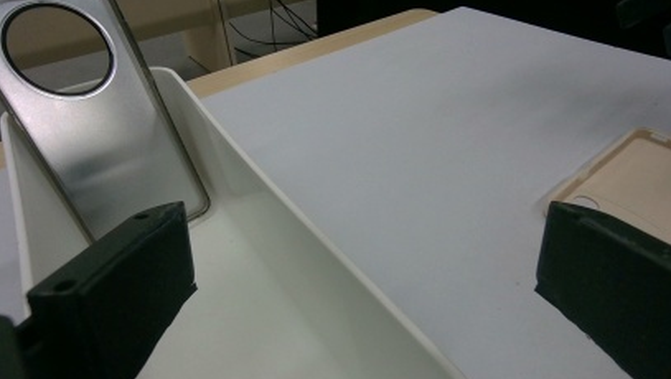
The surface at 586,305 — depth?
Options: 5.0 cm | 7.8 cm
7.8 cm
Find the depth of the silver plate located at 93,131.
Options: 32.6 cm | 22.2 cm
22.2 cm
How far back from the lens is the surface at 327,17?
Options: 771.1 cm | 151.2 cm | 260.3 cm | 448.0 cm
151.2 cm
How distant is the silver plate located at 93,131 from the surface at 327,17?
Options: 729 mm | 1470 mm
1470 mm
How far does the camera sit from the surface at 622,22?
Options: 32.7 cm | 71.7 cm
32.7 cm
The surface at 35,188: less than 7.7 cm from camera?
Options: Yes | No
No
